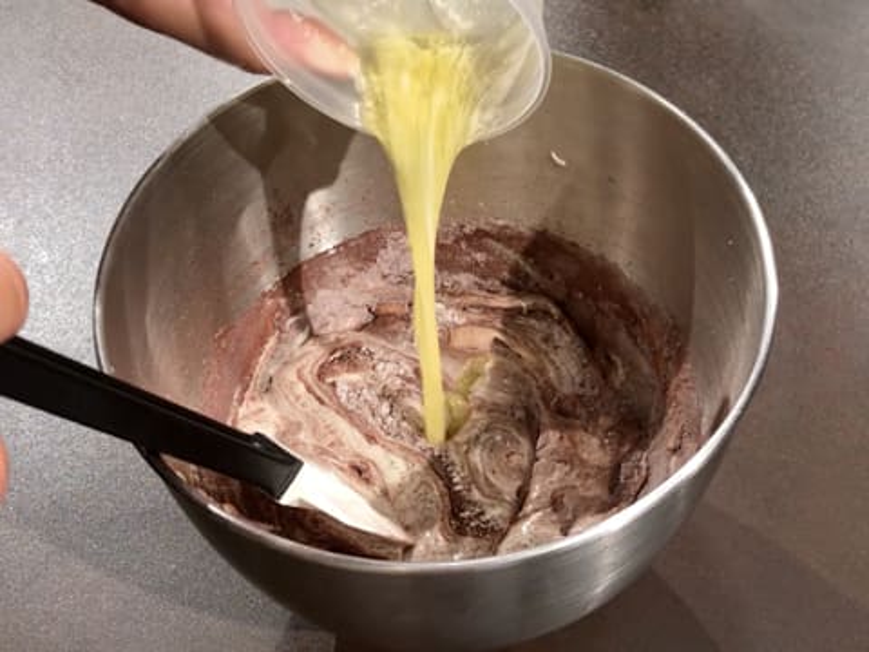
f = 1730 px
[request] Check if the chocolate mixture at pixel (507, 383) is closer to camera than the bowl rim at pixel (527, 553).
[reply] no
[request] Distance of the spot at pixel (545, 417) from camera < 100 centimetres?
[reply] yes
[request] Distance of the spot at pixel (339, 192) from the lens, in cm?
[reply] Roughly 71.3 centimetres from the viewpoint.
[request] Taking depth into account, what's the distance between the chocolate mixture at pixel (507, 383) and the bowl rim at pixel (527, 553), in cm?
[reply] 20.5 centimetres
